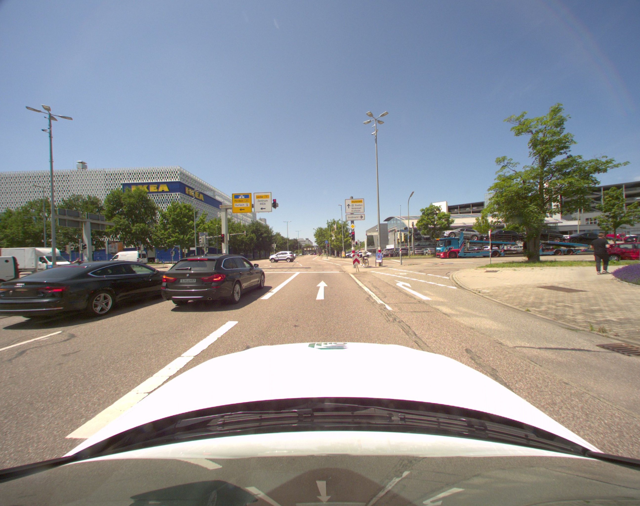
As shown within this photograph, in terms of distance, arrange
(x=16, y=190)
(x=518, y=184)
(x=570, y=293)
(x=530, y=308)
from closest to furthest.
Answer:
1. (x=530, y=308)
2. (x=570, y=293)
3. (x=518, y=184)
4. (x=16, y=190)

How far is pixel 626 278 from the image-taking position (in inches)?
334

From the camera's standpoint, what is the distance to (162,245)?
5991cm

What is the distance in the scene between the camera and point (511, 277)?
1183 cm

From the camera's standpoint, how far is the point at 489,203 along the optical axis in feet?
64.9

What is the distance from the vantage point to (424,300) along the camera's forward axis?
7.65m

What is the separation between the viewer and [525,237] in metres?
18.6

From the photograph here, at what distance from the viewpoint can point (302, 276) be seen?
585 inches

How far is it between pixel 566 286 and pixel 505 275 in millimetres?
4213

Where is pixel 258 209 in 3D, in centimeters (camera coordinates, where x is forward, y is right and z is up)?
(2159, -596, 370)

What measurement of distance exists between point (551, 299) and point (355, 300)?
19.1 ft

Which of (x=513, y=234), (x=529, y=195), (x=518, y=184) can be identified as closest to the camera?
(x=518, y=184)

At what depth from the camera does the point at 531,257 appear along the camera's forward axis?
18517 mm

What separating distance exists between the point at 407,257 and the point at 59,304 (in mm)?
36388

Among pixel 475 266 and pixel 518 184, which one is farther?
pixel 475 266

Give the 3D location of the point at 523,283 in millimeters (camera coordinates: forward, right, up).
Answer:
(10099, 8388, -1302)

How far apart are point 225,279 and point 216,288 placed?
0.48 metres

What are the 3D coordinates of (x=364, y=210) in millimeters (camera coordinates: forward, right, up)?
(21135, 3512, 3591)

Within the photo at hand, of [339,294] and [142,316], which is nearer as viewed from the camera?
[142,316]

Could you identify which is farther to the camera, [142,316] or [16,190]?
[16,190]

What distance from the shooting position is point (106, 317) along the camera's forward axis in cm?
588

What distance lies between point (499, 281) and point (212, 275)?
39.6 feet

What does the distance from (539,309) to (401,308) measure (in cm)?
362
